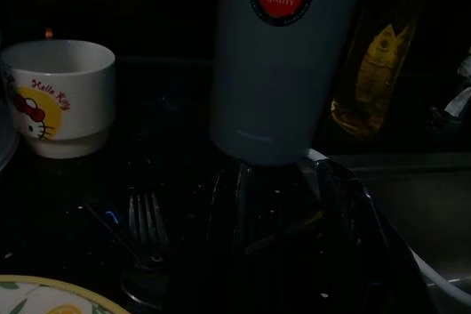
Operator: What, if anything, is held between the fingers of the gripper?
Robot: The gripper does not appear to be holding anything.
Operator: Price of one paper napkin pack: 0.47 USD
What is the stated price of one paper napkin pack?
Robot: 0.47 USD
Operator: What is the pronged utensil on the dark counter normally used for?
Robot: Picking up and eating food.
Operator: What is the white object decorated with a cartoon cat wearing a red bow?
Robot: It is a Hello Kitty mug.
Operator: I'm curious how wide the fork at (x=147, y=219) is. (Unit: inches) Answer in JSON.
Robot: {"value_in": 0.9}
